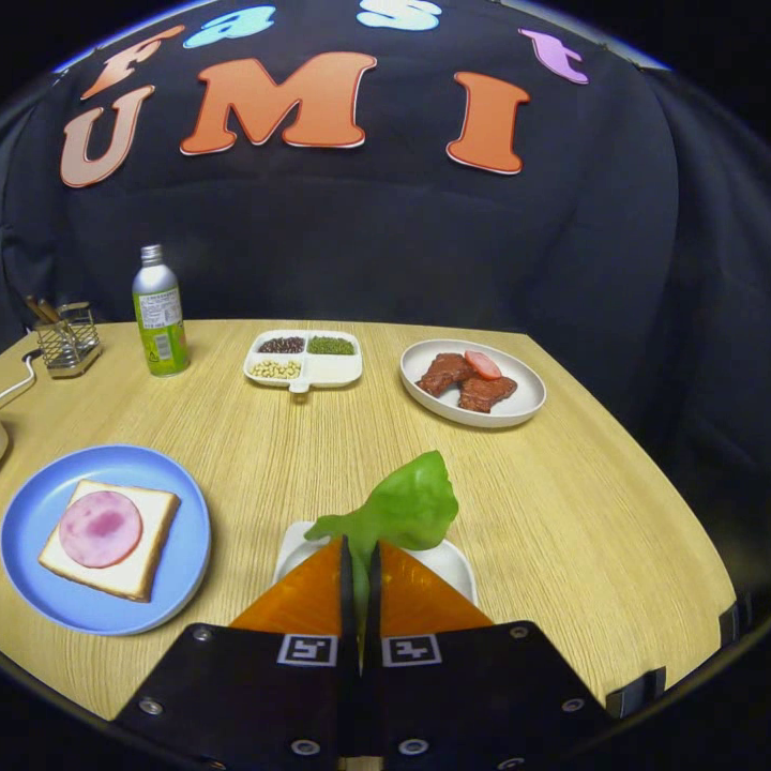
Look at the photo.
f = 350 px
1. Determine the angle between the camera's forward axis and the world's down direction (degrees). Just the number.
57
